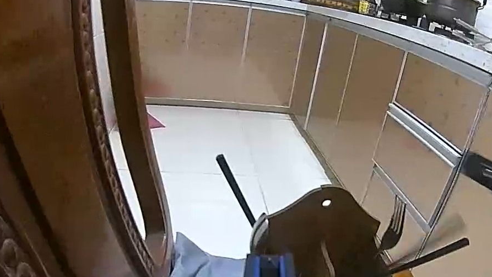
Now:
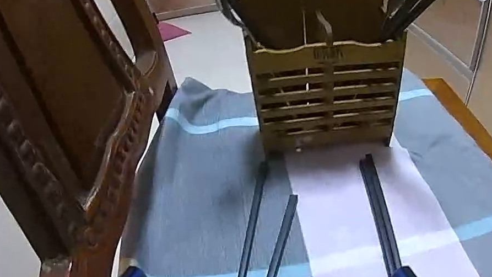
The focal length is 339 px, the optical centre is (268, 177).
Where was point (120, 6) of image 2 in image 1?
[139, 185]
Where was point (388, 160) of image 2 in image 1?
out of view
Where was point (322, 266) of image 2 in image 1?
out of view
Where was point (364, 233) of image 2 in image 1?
out of view
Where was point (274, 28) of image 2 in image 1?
[282, 249]
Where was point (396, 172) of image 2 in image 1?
out of view
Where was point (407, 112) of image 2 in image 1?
out of view
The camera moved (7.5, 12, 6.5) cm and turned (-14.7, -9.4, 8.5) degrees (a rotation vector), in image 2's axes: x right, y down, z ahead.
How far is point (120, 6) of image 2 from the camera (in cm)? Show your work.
Match in image 1: (139, 185)
Lens distortion: too large to triangulate
Estimated depth ≈ 31.8 cm
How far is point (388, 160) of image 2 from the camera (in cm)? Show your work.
Match in image 1: out of view, so can't triangulate
Estimated depth ≈ 33.2 cm
